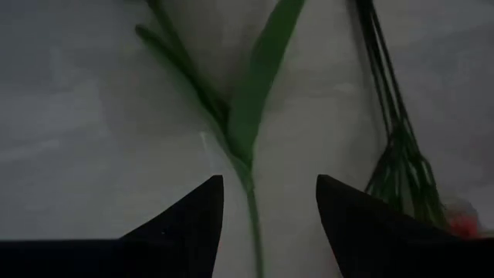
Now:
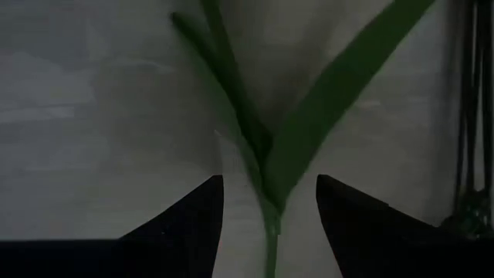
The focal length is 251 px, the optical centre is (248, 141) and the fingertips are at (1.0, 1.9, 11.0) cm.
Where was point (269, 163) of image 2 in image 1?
[230, 127]
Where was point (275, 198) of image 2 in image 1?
[242, 156]
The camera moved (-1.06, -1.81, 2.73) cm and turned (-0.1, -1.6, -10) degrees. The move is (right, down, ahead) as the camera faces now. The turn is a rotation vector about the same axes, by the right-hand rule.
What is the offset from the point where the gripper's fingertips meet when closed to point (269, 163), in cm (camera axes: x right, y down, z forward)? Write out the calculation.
Match in image 1: (230, 127)
Lens distortion: small
Corrected for the turn = (230, 127) rotated by (0.1, 1.6, 10) degrees = (240, 124)
Shift in y = 124 - 163 = -39 px
Pixels from centre = 124 - 141 = -17 px
Depth = (focal length · move down - pixels from centre · move ahead) / shift = (251 · (-1.81) - (-17) · 2.73) / (-39) = (-454.31 - (-46.41)) / (-39) = -407.9 / (-39) = 10.5 cm
Right of the camera = (x - centre x) · depth / focal length = (269 - 248) · 10.5 / 251 = 0.9 cm
Down from the camera = (y - centre y) · depth / focal length = (163 - 141) · 10.5 / 251 = 0.9 cm
From the fingertips = (right, down, depth) - fingertips = (0.9, 0.9, 10.5) - (1.0, 1.9, 11.0) = (-0.1, -1.0, -0.5) cm
Is that point where the fingertips would close? maybe
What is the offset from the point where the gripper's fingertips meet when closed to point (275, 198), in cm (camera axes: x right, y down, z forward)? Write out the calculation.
Match in image 1: (242, 156)
Lens distortion: small
Corrected for the turn = (242, 156) rotated by (0.1, 1.6, 10) degrees = (247, 155)
Shift in y = 155 - 198 = -43 px
Pixels from centre = 155 - 141 = 14 px
Depth = (focal length · move down - pixels from centre · move ahead) / shift = (251 · (-1.81) - 14 · 2.73) / (-43) = (-454.31 - 38.22) / (-43) = -492.53 / (-43) = 11.5 cm
Right of the camera = (x - centre x) · depth / focal length = (275 - 248) · 11.5 / 251 = 1.2 cm
Down from the camera = (y - centre y) · depth / focal length = (198 - 141) · 11.5 / 251 = 2.6 cm
From the fingertips = (right, down, depth) - fingertips = (1.2, 2.6, 11.5) - (1.0, 1.9, 11.0) = (0.2, 0.7, 0.5) cm
Is that point where the fingertips would close? yes
